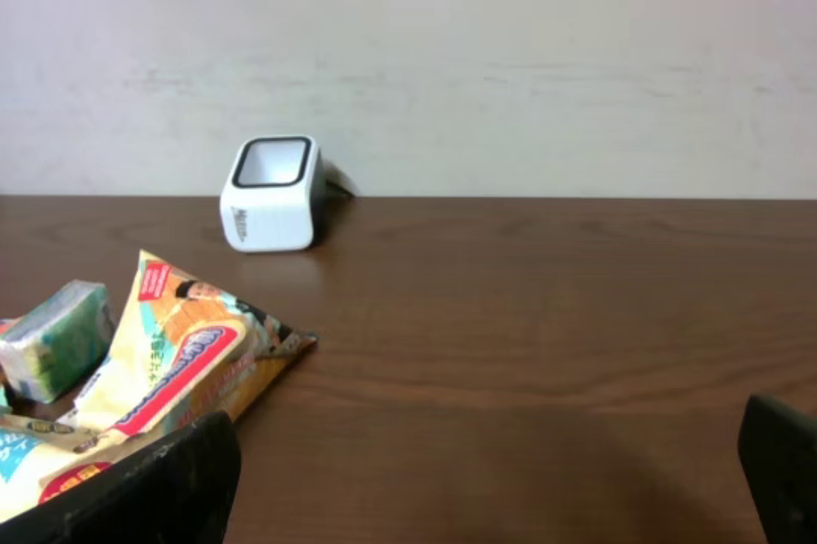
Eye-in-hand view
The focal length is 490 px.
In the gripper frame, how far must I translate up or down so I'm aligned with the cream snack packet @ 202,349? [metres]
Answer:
down 0.087
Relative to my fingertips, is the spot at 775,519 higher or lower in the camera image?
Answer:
lower
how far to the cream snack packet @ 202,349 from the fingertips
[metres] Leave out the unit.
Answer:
0.246
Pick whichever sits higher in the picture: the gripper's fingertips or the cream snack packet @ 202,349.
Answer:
the cream snack packet @ 202,349
